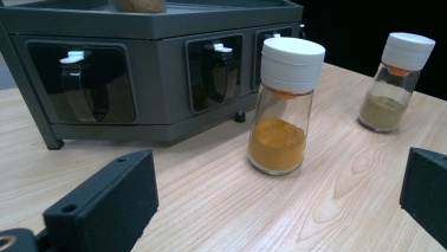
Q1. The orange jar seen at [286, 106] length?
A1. roughly 14.7 cm

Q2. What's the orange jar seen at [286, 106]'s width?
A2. roughly 5.8 cm

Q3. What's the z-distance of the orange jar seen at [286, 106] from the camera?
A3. roughly 25.8 cm

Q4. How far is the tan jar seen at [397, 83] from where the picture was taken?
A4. roughly 36.8 cm

